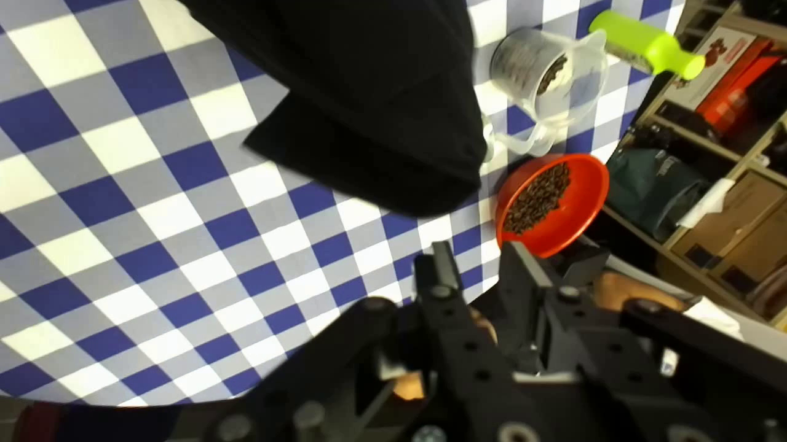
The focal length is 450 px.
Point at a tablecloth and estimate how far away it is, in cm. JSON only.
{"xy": [154, 215], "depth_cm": 44.8}
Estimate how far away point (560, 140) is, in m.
0.618
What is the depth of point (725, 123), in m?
1.548
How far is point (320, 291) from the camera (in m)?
0.610
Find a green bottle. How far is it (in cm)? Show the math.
Location: (639, 39)
Endpoints: (590, 25), (701, 70)
Apparent size = √((701 - 590)² + (70 - 25)²) = 120 px
Real size ≈ 13.4 cm
Depth = focal length × real size / apparent size = 450 × 13.4 / 120 = 50.2 cm
